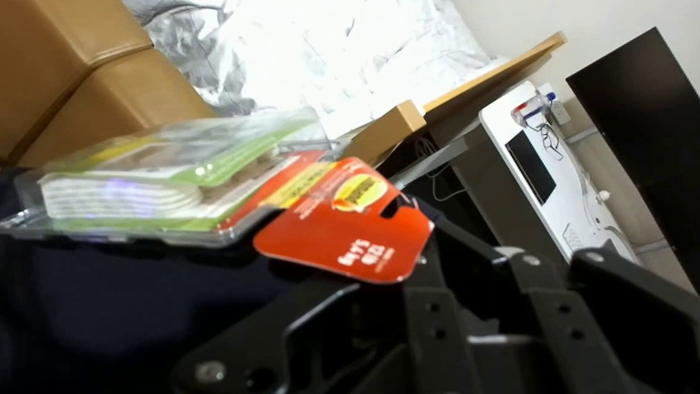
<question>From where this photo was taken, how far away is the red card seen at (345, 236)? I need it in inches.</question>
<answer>5.2</answer>
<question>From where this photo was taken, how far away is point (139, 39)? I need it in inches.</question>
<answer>30.8</answer>
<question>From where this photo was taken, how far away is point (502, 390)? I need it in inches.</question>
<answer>3.3</answer>
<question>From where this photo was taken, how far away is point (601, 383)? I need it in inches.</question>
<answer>2.9</answer>
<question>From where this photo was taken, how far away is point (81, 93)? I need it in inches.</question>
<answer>28.0</answer>
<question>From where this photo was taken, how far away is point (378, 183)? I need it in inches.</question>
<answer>6.3</answer>
